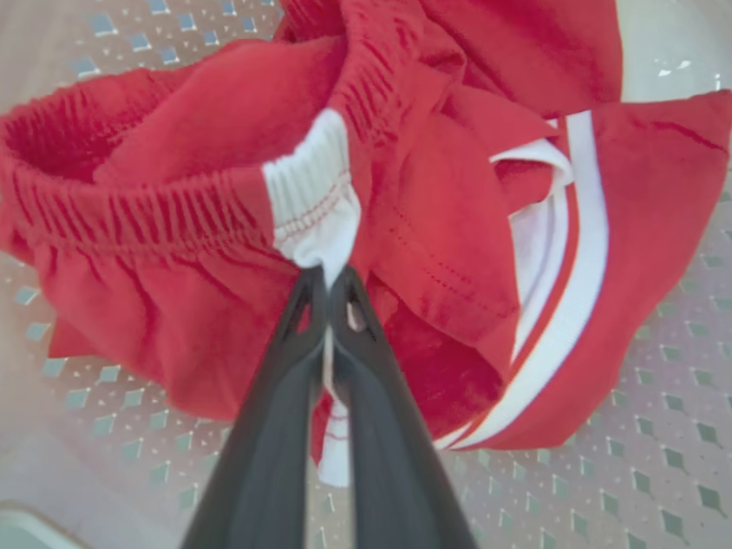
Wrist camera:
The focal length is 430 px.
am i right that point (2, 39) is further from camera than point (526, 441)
No.

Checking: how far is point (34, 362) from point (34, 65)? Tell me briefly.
About 8.8 cm apart.

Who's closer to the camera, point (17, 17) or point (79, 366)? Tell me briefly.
It looks like point (17, 17) is nearer.

